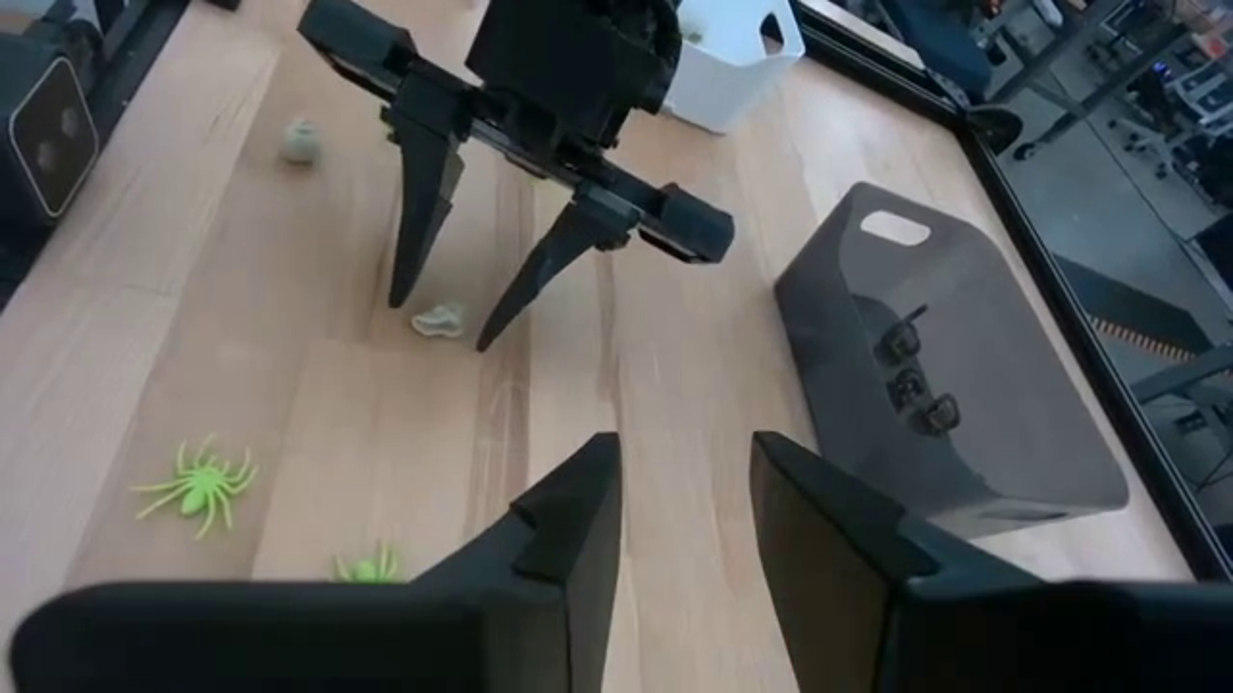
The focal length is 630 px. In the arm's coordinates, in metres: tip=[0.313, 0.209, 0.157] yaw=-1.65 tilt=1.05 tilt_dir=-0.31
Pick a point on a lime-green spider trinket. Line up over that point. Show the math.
Lime-green spider trinket: pixel (207, 484)
Spot straight below the gripper: (492, 643)
Gap right in the picture ≈ -0.104 m
Gap up in the picture ≈ 0.038 m
Picture right, in the arm's axes = (cos(yaw), sin(yaw)) = (cos(-1.65), sin(-1.65)) = (-0.079, -0.997)
Picture up, in the arm's axes = (-sin(yaw), cos(yaw)) = (0.997, -0.079)
Move = gap right × picture right + gap up × picture up = -0.104 × (-0.079, -0.997) + 0.038 × (0.997, -0.079) = (0.046, 0.101) m
New position = tip + move = (0.313, 0.209) + (0.046, 0.101) = (0.359, 0.310) m
Distance to move = √(0.046² + 0.101²) = 0.111 m
Lined up before the move (within 0.02 m)? 0.111 ≥ 0.02, so no
